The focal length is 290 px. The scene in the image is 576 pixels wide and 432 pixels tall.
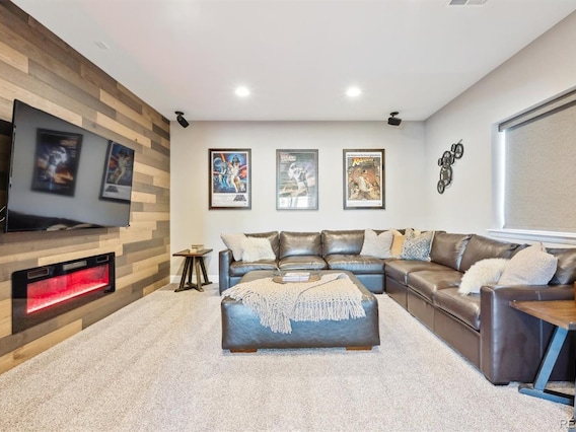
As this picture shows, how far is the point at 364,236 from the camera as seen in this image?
15.2ft

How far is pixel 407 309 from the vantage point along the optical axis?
3.31 m

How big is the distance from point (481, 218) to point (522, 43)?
1.85 m

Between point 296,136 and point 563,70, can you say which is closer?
point 563,70

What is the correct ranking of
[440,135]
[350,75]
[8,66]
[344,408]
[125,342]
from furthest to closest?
[440,135], [350,75], [125,342], [8,66], [344,408]

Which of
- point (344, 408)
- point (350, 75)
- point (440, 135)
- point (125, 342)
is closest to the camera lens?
point (344, 408)

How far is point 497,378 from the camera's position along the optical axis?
6.10 ft

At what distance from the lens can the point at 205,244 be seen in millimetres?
5073

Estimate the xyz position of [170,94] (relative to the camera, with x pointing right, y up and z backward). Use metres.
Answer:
(-1.52, 1.59, -3.91)

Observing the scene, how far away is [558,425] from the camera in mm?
1494

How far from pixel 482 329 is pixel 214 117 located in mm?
4489

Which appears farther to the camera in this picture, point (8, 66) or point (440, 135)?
point (440, 135)

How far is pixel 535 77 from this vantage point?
2.60 meters

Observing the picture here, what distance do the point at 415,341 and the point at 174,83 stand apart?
378cm

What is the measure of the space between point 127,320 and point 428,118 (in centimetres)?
521

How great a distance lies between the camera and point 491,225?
3.31 m

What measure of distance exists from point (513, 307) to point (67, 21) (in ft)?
13.1

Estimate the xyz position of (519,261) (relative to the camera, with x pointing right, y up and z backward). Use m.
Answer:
(1.73, -0.34, -2.11)

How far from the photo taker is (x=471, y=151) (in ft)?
12.0

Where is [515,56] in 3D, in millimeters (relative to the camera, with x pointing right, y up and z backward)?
(2264, 1586, -2819)

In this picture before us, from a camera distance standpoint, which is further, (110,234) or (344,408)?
(110,234)

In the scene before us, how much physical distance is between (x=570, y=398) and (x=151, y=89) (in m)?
4.78

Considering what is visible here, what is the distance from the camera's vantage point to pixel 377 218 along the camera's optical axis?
5.06 m
